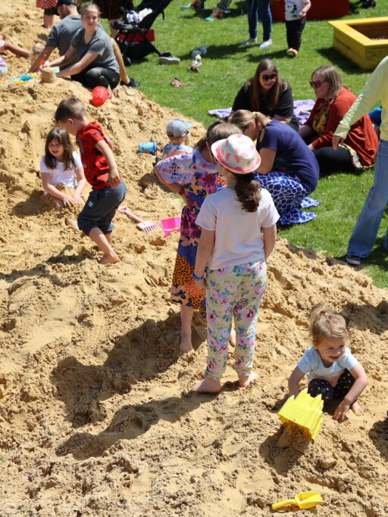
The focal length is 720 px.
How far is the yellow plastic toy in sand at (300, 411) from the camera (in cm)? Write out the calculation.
Edges: (282, 406), (320, 428)
Actual size ≈ 27.5 cm
Size in pixels = √((320 - 282)² + (428 - 406)²) = 44 px
Depth = focal length × actual size / size in pixels = 720 × 27.5 / 44 = 450.0 cm
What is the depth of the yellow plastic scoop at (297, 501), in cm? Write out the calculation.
Edges: (270, 505), (323, 498)
Actual size ≈ 30.9 cm
Size in pixels = √((323 - 270)² + (505 - 498)²) = 53 px
Depth = focal length × actual size / size in pixels = 720 × 30.9 / 53 = 419.8 cm
